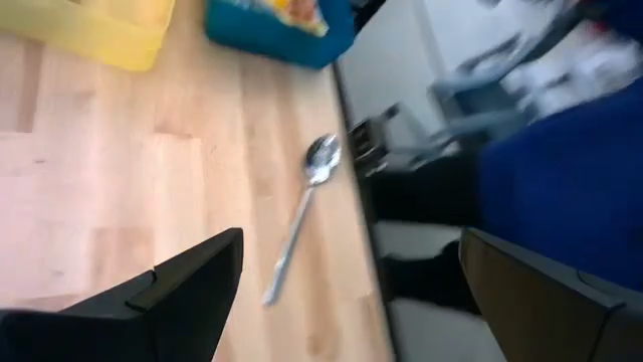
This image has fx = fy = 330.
**Is 10 cm more than the distance from the fingertips to the spoon? Answer yes or no.**
No.

